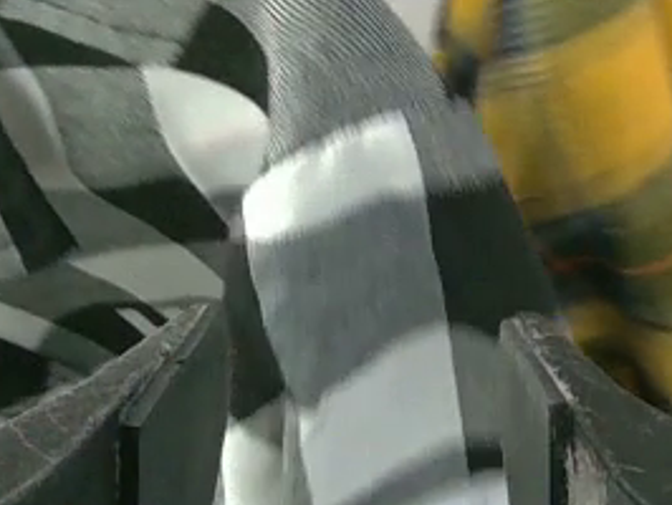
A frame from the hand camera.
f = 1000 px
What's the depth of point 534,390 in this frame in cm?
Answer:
I'd estimate 11.2 cm.
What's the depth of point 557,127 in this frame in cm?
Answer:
I'd estimate 30.4 cm.
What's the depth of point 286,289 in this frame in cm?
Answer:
I'd estimate 18.1 cm.
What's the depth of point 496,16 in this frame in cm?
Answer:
I'd estimate 30.7 cm.
